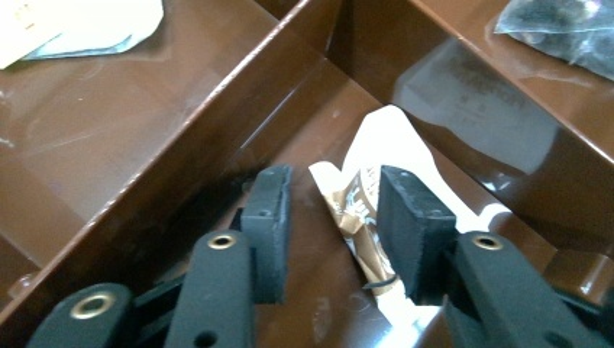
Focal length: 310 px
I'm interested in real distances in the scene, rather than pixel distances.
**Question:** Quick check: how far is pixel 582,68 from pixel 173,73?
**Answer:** They're about 0.163m apart.

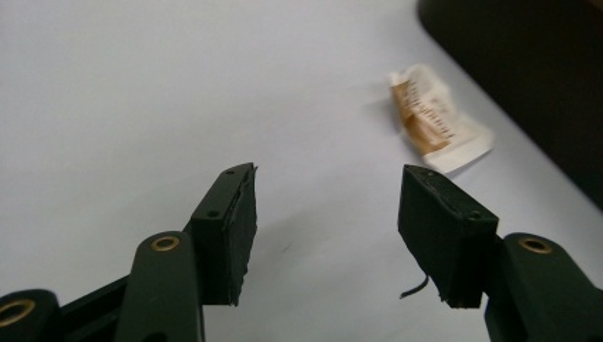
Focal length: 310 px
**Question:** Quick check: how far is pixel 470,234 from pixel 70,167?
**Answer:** They're about 0.154m apart.

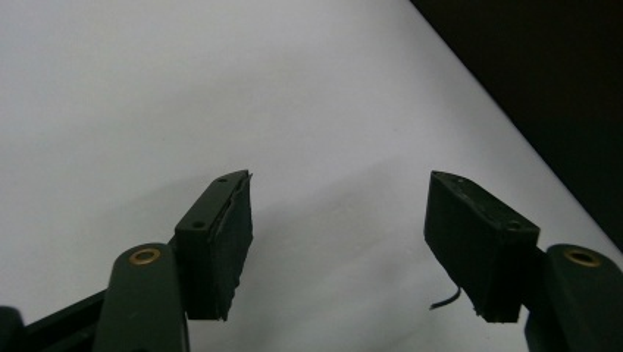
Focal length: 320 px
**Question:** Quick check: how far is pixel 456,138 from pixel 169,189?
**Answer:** They're about 0.120m apart.

